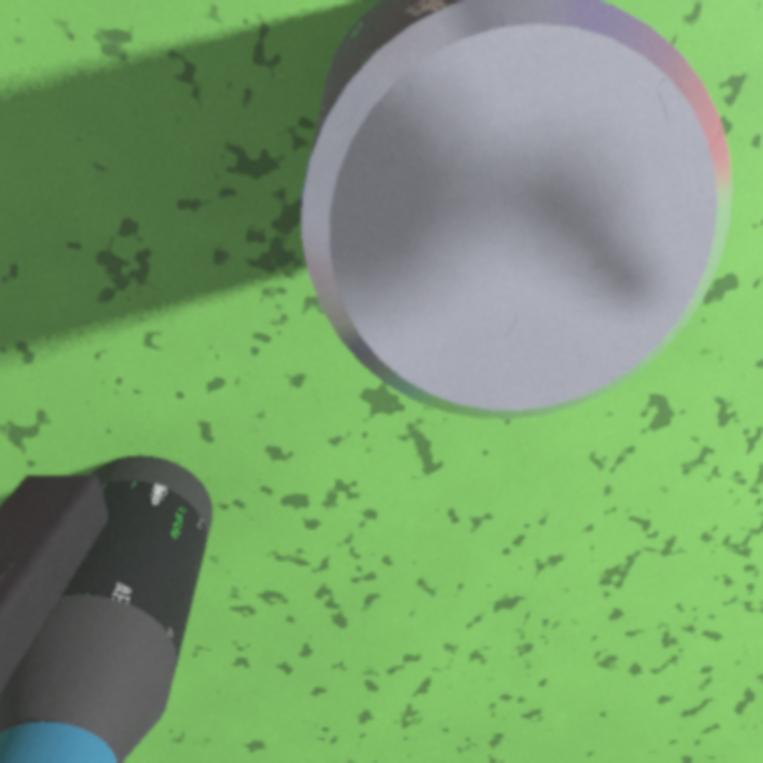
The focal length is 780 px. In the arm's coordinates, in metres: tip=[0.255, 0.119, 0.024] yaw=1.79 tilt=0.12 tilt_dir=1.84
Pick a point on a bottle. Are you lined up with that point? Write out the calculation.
Bottle: pixel (111, 626)
Where the gripper would land: (426, 382)
Error right in the image ≈ -0.077 m
Error up in the image ≈ -0.088 m
Image right, in the arm's axes = (cos(yaw), sin(yaw)) = (cos(1.79), sin(1.79)) = (-0.217, 0.976)
Image up, in the arm's axes = (-sin(yaw), cos(yaw)) = (-0.976, -0.217)
Move = error right × image right + error up × image up = -0.077 × (-0.217, 0.976) + (-0.088) × (-0.976, -0.217) = (0.103, -0.056) m
New position = tip + move = (0.255, 0.119) + (0.103, -0.056) = (0.358, 0.063) m
Distance to move = √(0.103² + (-0.056)²) = 0.117 m
Lined up (within 0.02 m)? 0.117 ≥ 0.02, so no
